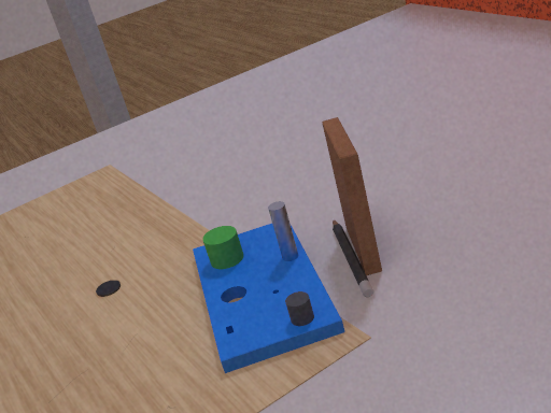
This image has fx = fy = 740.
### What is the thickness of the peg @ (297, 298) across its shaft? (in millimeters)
16

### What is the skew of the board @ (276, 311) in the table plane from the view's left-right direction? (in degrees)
77

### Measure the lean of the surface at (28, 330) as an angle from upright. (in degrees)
90

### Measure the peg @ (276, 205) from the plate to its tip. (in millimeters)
46

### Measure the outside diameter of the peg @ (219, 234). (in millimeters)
27

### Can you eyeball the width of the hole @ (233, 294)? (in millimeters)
20

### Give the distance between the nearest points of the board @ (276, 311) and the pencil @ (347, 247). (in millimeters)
23

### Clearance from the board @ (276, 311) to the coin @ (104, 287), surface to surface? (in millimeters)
66

